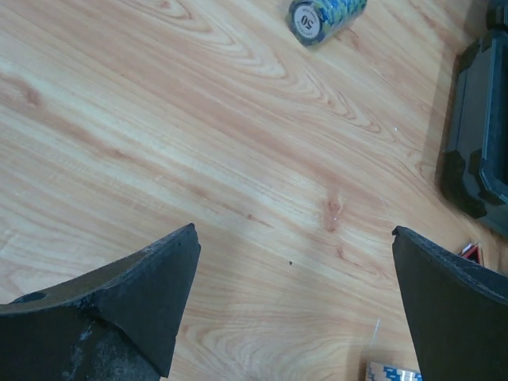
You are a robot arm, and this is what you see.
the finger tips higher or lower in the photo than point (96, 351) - Higher
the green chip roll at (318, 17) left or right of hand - Right
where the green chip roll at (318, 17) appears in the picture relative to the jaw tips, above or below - Above
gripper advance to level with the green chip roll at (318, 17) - 204mm
